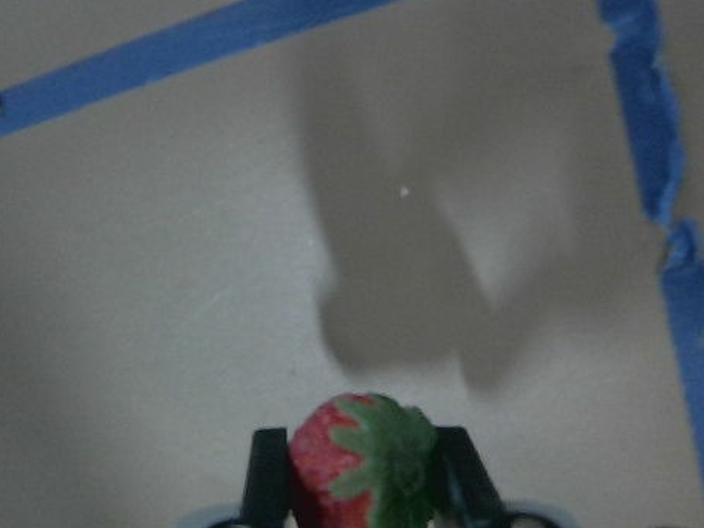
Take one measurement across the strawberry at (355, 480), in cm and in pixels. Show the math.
Real span ~ 2.6 cm
Opposite edges: (293, 478), (426, 483)
Span in the image = sqrt((426 - 293)**2 + (483 - 478)**2) = 133 px
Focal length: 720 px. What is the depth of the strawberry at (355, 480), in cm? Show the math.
Distance = focal length * real span / span in the image = 720 * 2.6 / 133 = 14.1 cm
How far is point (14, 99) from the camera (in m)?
0.17
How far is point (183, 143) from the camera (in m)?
0.17
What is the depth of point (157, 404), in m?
0.19
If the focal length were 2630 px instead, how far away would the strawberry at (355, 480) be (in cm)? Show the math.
Distance = focal length * real span / span in the image = 2630 * 2.6 / 133 = 51.4 cm
